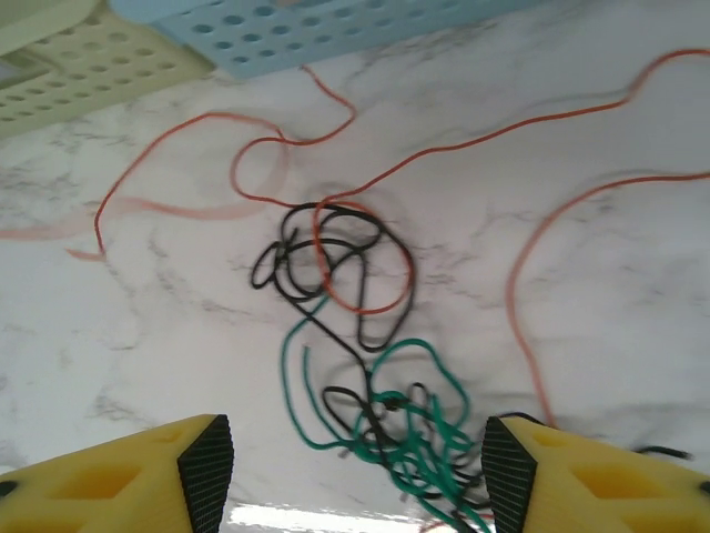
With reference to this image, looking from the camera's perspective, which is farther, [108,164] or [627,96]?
[108,164]

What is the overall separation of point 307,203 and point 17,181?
21.4 centimetres

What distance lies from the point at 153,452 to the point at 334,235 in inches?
6.41

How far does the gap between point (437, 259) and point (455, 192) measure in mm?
33

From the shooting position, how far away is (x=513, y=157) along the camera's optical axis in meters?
0.20

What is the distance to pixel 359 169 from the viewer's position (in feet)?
0.73

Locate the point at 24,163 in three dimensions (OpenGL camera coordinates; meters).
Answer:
(-0.220, 0.071, -0.289)

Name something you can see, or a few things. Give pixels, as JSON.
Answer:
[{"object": "cables", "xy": [388, 416]}]

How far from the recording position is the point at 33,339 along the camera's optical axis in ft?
0.92

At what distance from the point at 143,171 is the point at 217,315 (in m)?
0.10

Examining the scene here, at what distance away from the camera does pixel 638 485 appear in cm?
6.6

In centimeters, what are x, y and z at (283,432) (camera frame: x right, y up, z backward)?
(-3.8, -8.6, -23.1)

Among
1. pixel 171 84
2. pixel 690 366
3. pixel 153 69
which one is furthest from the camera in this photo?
pixel 171 84

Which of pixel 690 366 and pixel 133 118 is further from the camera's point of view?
pixel 133 118

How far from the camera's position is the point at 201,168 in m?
0.25

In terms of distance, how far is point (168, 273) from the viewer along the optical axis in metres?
0.25

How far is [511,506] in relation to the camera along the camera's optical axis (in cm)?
7.8

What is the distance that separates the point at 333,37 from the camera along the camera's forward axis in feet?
0.68
